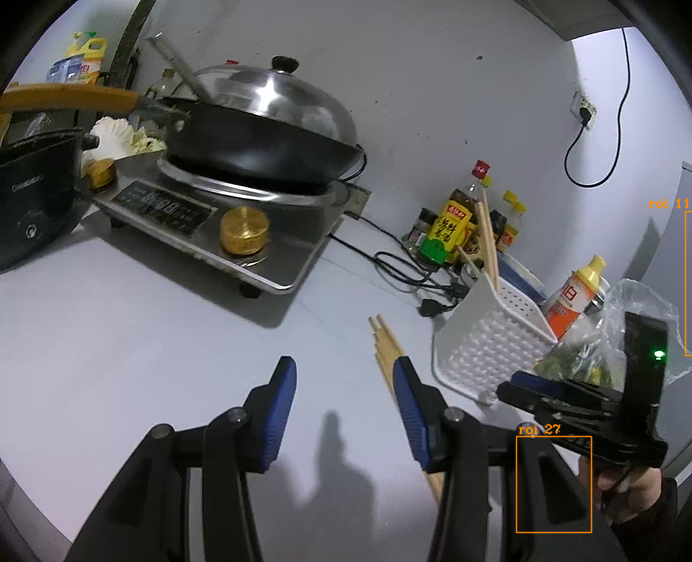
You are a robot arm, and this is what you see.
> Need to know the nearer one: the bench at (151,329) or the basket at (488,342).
The bench
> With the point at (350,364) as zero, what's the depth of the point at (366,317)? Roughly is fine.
Approx. 7 cm
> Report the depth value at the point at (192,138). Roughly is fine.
Approx. 20 cm
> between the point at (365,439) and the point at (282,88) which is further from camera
The point at (282,88)
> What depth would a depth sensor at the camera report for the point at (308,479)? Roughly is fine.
Approx. 15 cm
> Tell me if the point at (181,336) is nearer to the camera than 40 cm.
Yes
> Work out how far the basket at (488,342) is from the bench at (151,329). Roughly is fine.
Approx. 31 cm
